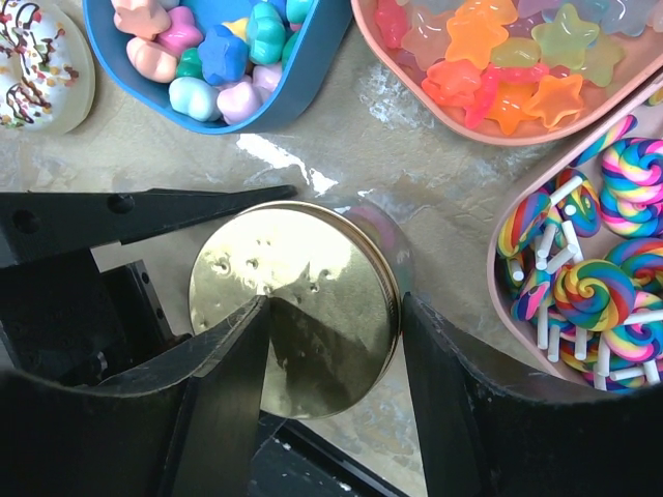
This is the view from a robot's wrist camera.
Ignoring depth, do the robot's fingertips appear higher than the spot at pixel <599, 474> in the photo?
Yes.

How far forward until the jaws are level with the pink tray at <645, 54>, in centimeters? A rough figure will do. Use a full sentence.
Along the gripper's pointing direction, the pink tray at <645, 54> lies ahead of the fingertips by 6 cm.

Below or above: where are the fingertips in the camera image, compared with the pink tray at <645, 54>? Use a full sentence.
In the camera image, the fingertips are below the pink tray at <645, 54>.

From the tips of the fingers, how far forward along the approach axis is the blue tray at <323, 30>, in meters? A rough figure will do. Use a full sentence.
The axial distance from the jaws to the blue tray at <323, 30> is 0.08 m.

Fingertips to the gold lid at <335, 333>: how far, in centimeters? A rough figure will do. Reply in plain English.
Straight-line range from the fingertips to the gold lid at <335, 333>: 1 cm.

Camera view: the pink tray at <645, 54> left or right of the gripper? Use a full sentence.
With respect to the fingers, the pink tray at <645, 54> is located on the right.

